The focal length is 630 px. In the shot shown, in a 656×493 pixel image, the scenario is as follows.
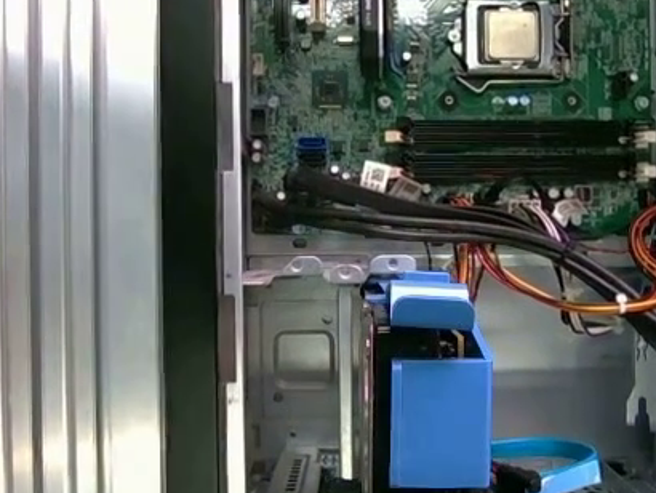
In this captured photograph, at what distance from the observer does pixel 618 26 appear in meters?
0.372

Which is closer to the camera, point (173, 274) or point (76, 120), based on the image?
point (173, 274)

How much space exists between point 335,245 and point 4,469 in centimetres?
25.0

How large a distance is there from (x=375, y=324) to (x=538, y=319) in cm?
28.4

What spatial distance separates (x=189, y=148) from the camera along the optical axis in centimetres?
22.5

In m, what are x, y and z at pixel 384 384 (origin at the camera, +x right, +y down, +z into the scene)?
(0.012, 0.028, 0.128)

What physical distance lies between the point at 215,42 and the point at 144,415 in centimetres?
26.0

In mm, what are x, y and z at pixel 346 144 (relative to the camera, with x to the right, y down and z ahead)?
(11, -60, 377)

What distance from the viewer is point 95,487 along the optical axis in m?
0.404

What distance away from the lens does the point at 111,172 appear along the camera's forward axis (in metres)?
0.403

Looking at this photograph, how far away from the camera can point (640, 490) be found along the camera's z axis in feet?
1.136

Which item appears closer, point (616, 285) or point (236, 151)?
point (236, 151)

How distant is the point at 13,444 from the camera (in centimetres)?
40.6

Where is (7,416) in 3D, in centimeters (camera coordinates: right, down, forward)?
(-20.0, 10.7, 40.9)

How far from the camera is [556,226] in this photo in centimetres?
34.2

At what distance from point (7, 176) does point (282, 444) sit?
0.237 meters

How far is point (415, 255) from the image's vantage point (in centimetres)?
33.8

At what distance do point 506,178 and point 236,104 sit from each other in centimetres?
19.4

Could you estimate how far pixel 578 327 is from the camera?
1.101 feet

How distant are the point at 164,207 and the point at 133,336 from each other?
20.0 centimetres

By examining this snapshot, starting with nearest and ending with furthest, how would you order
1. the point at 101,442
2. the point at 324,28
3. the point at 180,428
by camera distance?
the point at 180,428
the point at 324,28
the point at 101,442

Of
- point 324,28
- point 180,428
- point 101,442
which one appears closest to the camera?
point 180,428

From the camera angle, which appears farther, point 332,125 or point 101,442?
point 101,442
